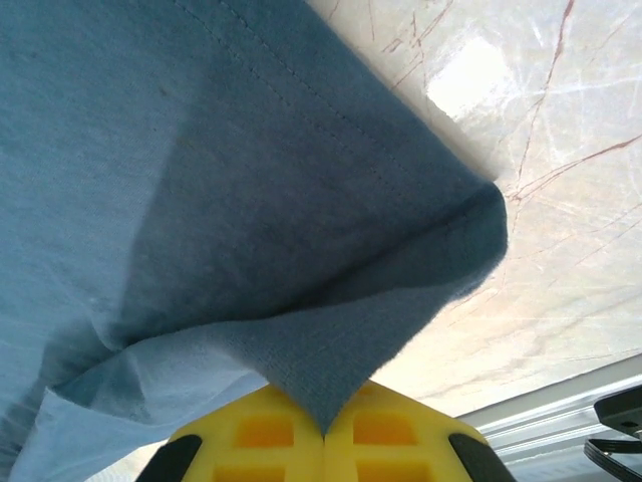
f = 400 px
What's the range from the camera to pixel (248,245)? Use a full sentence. The estimated depth of pixel (248,245) from the camera is 13.5cm.
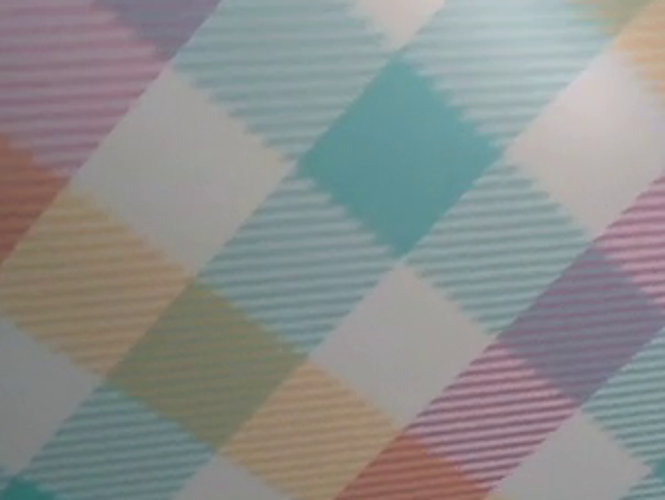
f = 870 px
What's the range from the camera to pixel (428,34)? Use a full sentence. The estimated depth of pixel (428,34) from the camera is 47.5cm.
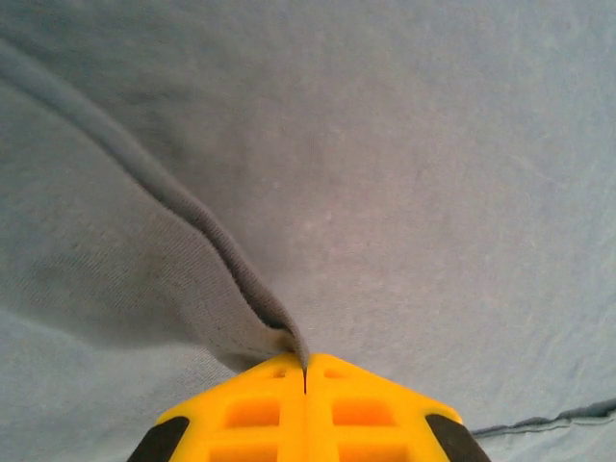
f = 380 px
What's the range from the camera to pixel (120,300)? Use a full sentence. The estimated depth of pixel (120,300) from the camera is 11.3cm.
